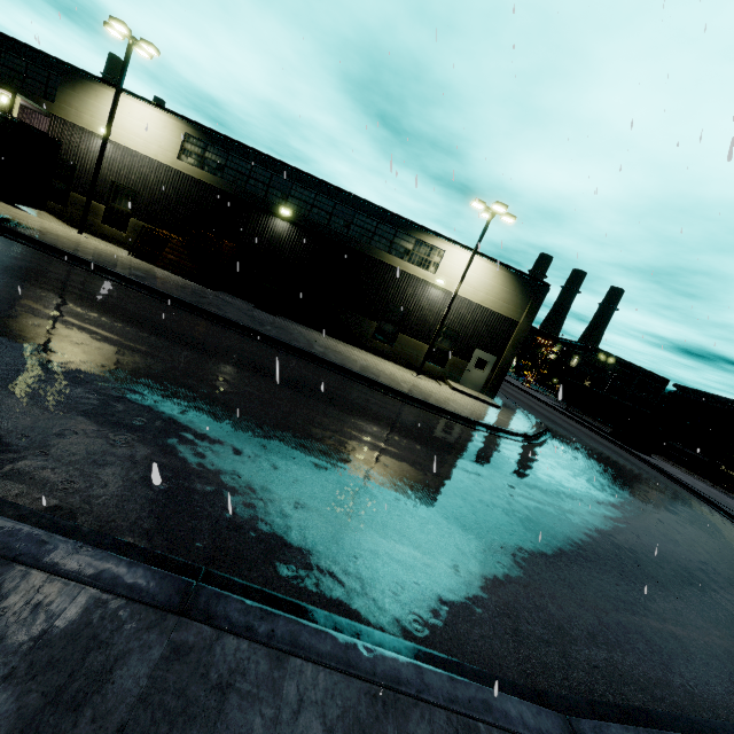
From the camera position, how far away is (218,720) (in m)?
2.35

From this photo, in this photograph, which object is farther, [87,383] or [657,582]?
[657,582]

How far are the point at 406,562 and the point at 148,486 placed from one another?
137 inches

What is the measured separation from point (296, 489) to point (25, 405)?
3790 mm

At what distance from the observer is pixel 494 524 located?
744 centimetres

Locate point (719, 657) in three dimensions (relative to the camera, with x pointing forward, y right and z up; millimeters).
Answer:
(6238, 5995, -4942)

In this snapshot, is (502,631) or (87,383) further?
(87,383)

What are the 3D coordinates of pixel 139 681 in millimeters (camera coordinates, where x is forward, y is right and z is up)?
(2361, -1465, -2026)

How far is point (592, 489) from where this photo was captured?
13805 millimetres

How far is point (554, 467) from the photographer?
14633mm

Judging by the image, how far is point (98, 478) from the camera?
4.19 metres

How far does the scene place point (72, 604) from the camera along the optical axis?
103 inches

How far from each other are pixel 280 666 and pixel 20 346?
680 cm

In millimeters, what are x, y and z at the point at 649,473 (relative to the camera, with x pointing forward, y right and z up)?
(24484, 18861, -7078)

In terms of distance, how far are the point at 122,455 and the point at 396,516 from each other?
4125 mm

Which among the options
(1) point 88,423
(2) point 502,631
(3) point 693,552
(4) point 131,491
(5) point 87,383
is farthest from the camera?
(3) point 693,552

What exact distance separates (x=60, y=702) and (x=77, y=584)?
822mm

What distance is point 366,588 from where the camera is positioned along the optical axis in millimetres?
4320

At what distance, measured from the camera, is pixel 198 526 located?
4.13 metres

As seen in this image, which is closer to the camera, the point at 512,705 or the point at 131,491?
the point at 512,705

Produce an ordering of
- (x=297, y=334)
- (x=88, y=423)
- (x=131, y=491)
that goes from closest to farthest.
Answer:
(x=131, y=491), (x=88, y=423), (x=297, y=334)

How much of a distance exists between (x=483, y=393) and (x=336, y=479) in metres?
18.7

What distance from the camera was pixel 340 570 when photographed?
4.42m
